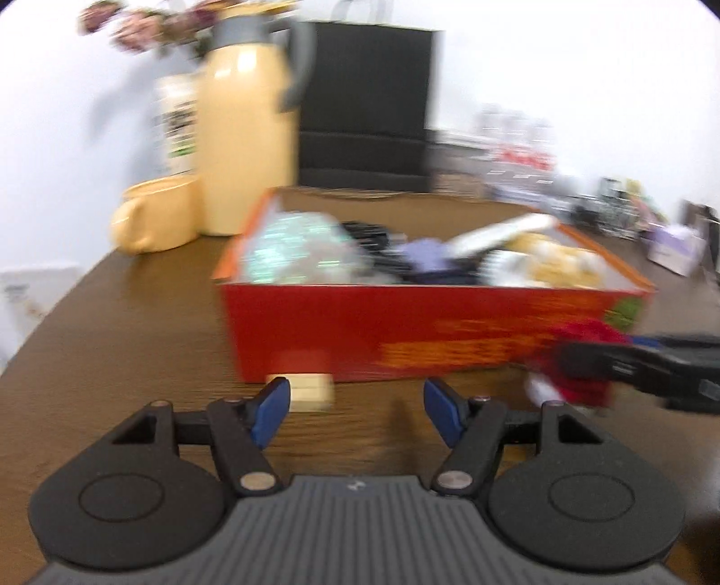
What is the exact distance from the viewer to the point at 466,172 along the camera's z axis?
0.527 meters

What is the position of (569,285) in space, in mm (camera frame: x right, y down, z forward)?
(177, -13, 242)

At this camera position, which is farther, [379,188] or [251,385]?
[379,188]

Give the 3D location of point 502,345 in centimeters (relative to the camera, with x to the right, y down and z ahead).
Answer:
(9.2, 2.8, 20.0)

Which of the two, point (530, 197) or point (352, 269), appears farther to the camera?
point (530, 197)

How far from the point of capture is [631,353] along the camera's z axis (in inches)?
4.57

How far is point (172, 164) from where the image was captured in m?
0.414

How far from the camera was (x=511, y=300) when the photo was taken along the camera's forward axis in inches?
7.08

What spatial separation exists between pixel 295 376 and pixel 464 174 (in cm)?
48.3

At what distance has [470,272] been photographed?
27.6cm

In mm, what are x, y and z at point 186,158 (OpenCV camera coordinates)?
(-253, -210, 419)

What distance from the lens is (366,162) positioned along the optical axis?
517 mm

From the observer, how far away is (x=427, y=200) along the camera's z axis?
37.4cm

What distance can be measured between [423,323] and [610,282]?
215mm

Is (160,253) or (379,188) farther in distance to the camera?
(379,188)

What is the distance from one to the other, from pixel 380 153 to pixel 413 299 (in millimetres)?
416

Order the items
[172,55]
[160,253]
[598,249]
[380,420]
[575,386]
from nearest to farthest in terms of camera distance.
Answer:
1. [575,386]
2. [380,420]
3. [598,249]
4. [160,253]
5. [172,55]

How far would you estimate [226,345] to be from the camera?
22.5cm

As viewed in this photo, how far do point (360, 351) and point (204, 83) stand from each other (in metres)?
0.369

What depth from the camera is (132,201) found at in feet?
1.010

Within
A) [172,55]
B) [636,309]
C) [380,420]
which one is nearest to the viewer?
[380,420]

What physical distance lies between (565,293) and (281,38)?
1.747 ft

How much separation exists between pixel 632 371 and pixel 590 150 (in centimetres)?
80.1
